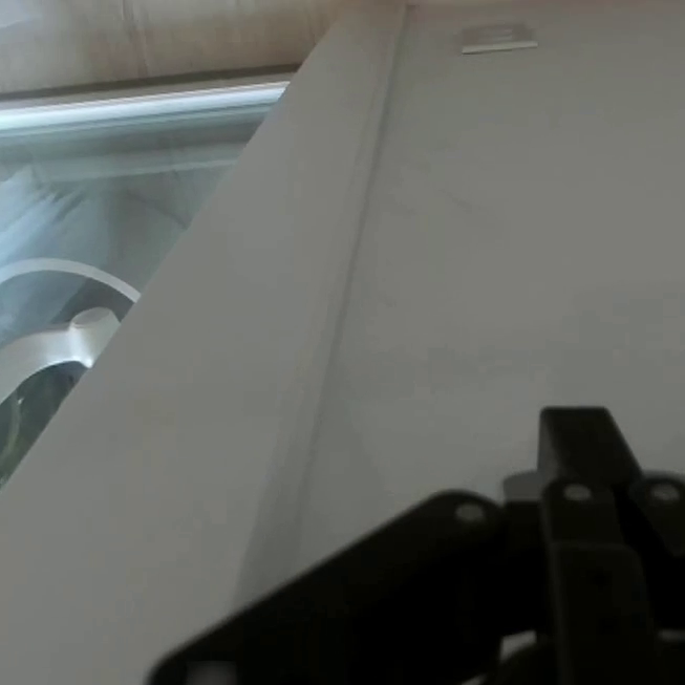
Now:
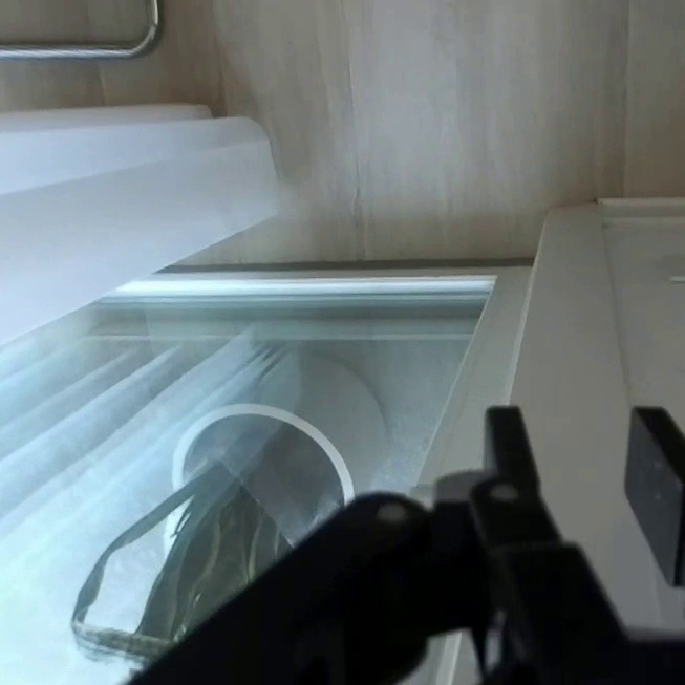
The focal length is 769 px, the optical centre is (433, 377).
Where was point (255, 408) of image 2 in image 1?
[47, 263]
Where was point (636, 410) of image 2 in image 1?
moved
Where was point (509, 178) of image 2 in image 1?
out of view
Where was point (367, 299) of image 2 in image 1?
[158, 122]
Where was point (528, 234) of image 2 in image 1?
[333, 29]
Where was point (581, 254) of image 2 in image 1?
[371, 35]
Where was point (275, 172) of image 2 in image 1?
out of view
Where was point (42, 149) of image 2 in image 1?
out of view
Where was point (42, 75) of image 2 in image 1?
out of view
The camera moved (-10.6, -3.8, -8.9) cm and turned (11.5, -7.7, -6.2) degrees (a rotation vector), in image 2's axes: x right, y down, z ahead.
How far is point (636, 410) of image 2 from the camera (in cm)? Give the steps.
In image 1: it moved, so can't triangulate
Depth by eye ≈ 17.2 cm
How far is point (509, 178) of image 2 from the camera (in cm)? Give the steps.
In image 1: out of view, so can't triangulate
Depth by eye ≈ 129.0 cm
